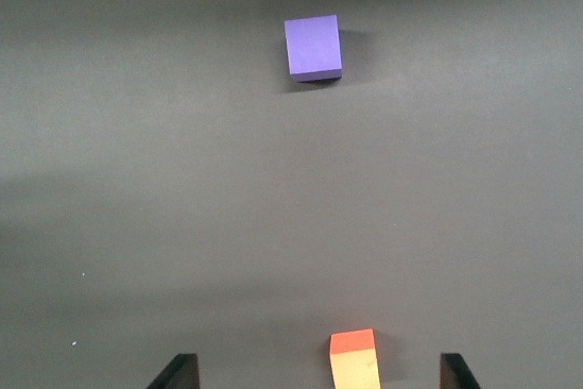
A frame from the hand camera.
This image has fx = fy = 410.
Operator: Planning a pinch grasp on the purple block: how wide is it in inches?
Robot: Approx. 2.3 inches
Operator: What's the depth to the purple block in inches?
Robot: Approx. 18.5 inches
